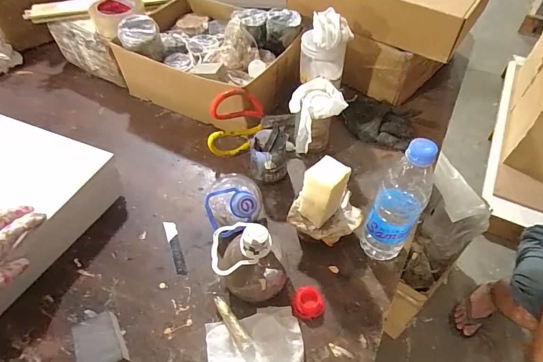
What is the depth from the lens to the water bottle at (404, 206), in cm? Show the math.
Edges: (433, 141), (368, 256)
Physical size across the view ≈ 17.9 cm
Apparent size = √((433 − 368)² + (256 − 141)²) = 132 px
Focal length ≈ 340 px
Distance from the camera = focal length × physical size ÷ apparent size = 340 × 17.9 ÷ 132 = 46.1 cm
